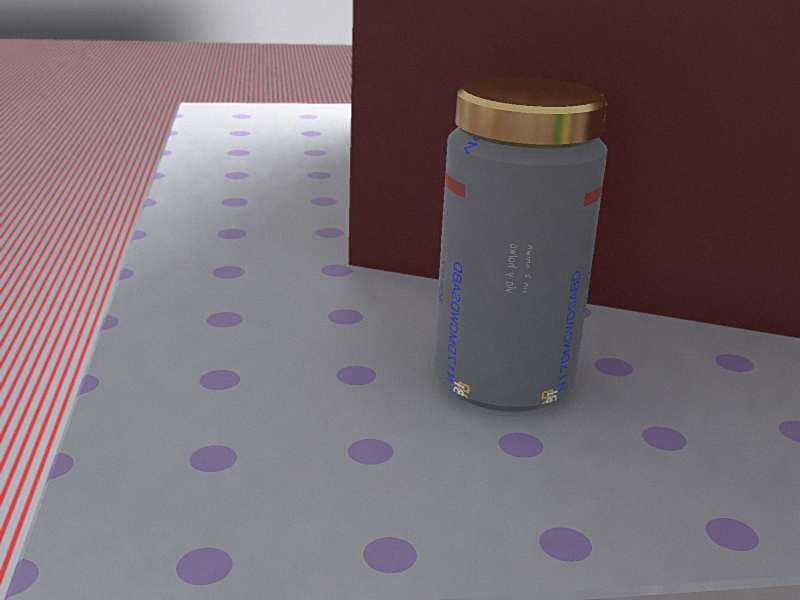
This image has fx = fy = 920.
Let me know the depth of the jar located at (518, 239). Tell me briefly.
The jar located at (518, 239) sits 34.0 cm from the camera.
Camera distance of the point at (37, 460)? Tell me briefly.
In this image, the depth of the point at (37, 460) is roughly 138.3 cm.
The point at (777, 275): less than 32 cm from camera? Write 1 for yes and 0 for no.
0
